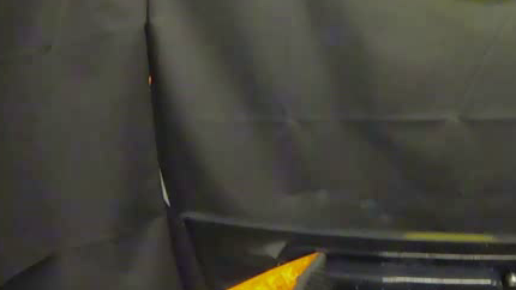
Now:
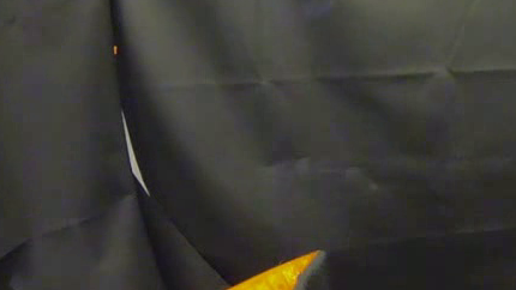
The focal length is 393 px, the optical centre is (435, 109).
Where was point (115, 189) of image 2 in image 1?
[146, 211]
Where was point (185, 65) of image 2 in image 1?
[217, 101]
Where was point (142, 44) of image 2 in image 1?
[176, 80]
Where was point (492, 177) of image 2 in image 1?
[493, 213]
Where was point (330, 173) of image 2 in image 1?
[346, 204]
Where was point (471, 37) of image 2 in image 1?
[482, 87]
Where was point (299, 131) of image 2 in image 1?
[320, 166]
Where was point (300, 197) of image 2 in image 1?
[317, 224]
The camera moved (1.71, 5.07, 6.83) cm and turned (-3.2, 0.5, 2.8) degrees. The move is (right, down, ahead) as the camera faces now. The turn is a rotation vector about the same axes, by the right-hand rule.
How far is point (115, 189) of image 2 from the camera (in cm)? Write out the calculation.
Match in image 1: (146, 211)
Lens distortion: too large to triangulate
Estimated depth ≈ 45.7 cm
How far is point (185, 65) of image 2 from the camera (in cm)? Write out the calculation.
Match in image 1: (217, 101)
Lens distortion: too large to triangulate
Estimated depth ≈ 54.0 cm
